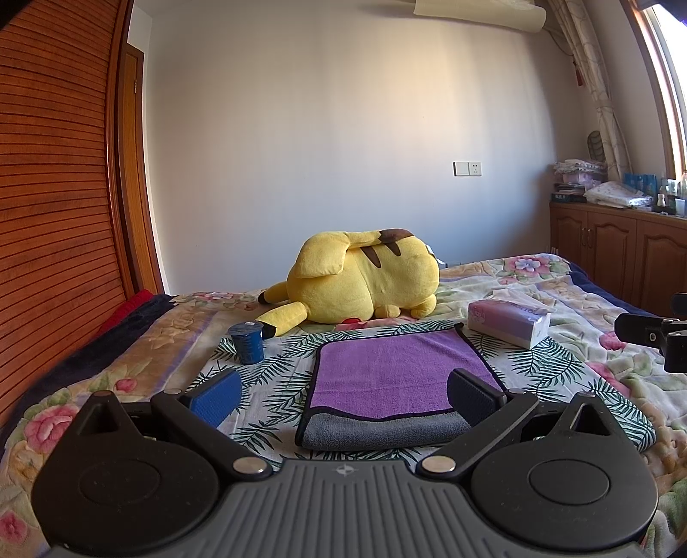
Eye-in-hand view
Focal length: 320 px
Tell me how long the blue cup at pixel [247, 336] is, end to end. about 80 mm
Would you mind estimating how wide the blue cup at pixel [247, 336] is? about 54 mm
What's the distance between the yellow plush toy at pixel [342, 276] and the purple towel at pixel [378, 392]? about 366 mm
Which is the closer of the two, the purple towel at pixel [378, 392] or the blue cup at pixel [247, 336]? the purple towel
